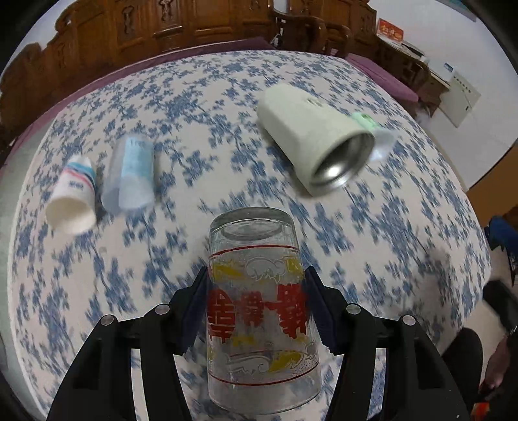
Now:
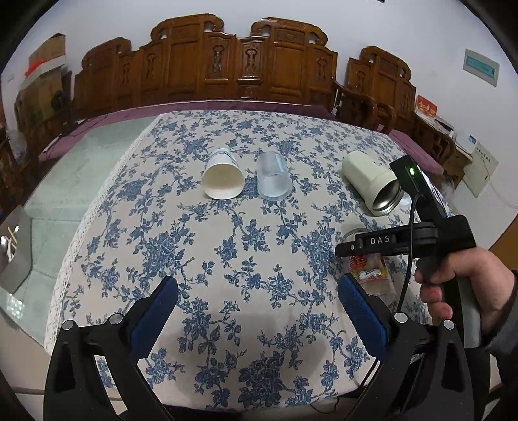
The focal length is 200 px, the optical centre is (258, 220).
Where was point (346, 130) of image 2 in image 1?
[281, 58]
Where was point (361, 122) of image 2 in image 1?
[308, 47]
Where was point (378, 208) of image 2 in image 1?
[323, 180]
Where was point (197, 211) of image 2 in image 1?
[64, 260]
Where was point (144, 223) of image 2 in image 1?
[36, 286]
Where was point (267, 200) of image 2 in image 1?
[131, 217]
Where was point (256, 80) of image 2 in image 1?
[175, 28]
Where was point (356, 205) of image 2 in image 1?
[284, 180]
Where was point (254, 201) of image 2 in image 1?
[116, 224]
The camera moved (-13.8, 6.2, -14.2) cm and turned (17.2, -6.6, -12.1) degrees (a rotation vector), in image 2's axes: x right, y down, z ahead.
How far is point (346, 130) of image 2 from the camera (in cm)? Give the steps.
In image 1: (281, 58)
Lens distortion: too large to triangulate
Estimated depth ≈ 65.4 cm
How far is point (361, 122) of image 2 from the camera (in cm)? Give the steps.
In image 1: (308, 47)
Lens distortion: too large to triangulate
Estimated depth ≈ 82.2 cm
